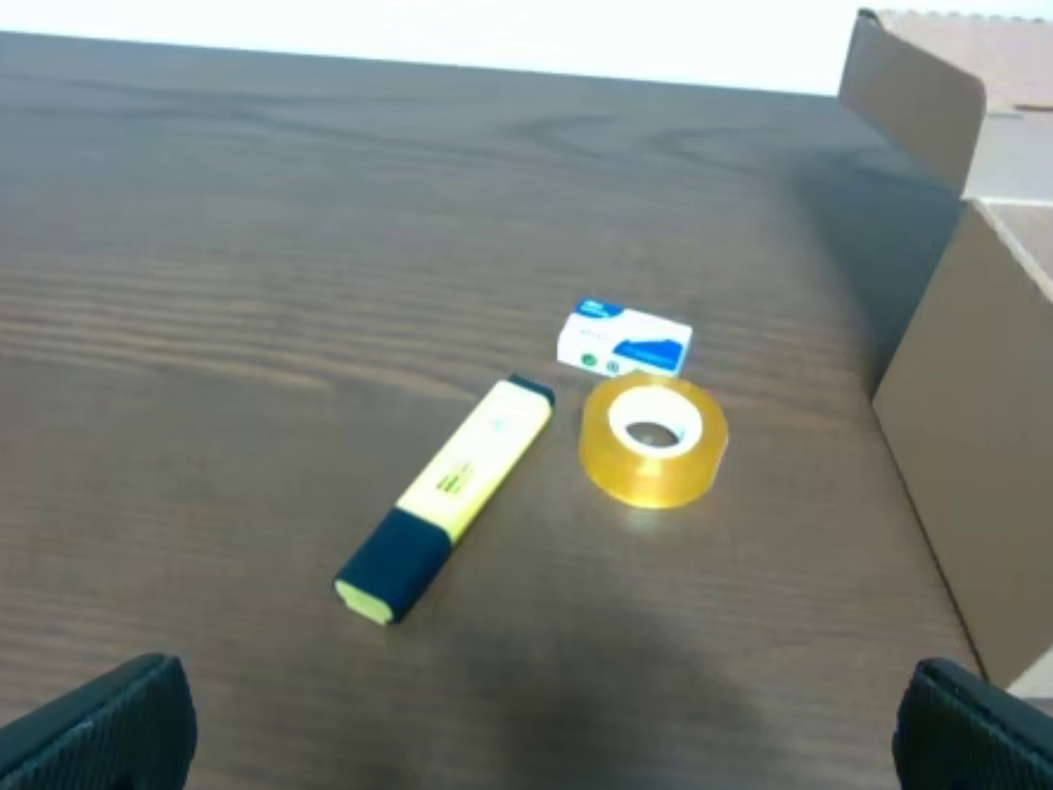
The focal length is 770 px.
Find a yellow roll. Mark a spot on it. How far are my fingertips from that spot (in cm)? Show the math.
Where the fingertips would meet: pixel (531, 699), depth ≈ 9.5 cm
Yellow roll: pixel (658, 478), depth ≈ 28.1 cm
Forward = object depth - fingertip depth = 28.1 - 9.5 = 18.6 cm
Right of the fingertips ≈ 4.4 cm
Down from the fingertips ≈ -1.5 cm
Distance = sqrt(forward^2 + right^2 + down^2) = sqrt(18.6^2 + 4.4^2 + (-1.5)^2) = 19.2 cm
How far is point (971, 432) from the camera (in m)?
0.251
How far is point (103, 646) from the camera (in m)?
0.237
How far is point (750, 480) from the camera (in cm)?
30.0
